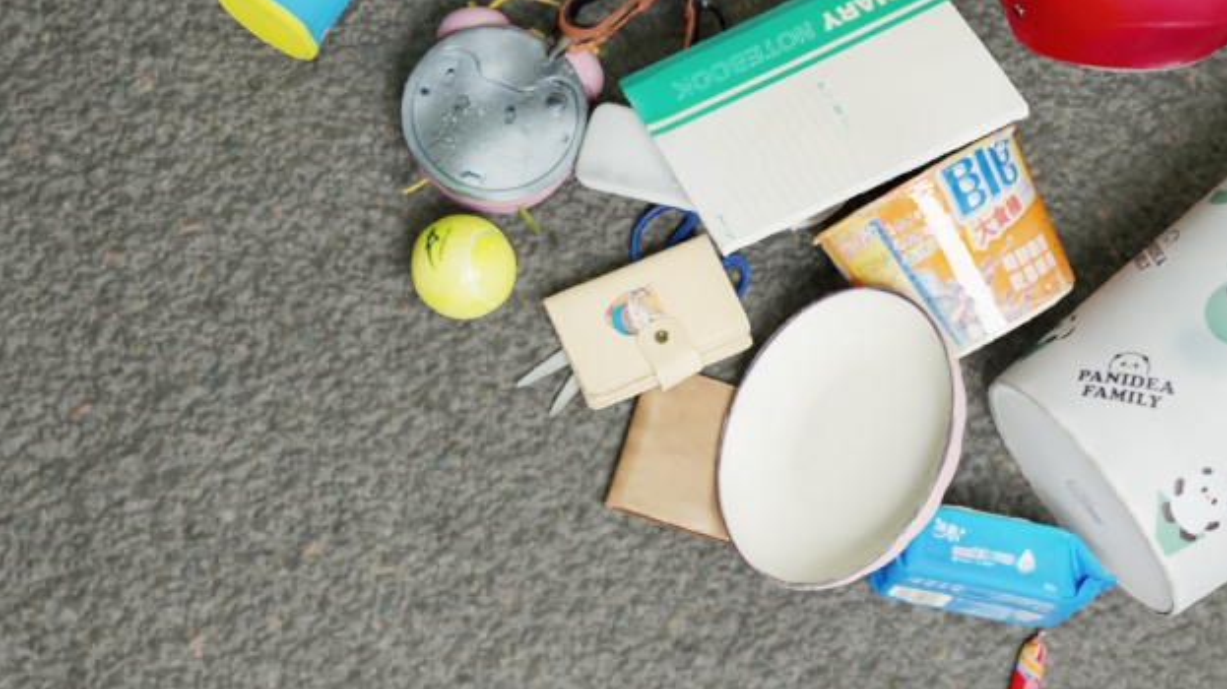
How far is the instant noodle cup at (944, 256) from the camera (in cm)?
116.1
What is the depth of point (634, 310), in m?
1.175
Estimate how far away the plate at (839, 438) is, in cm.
110.4
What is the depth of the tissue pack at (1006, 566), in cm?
114.5
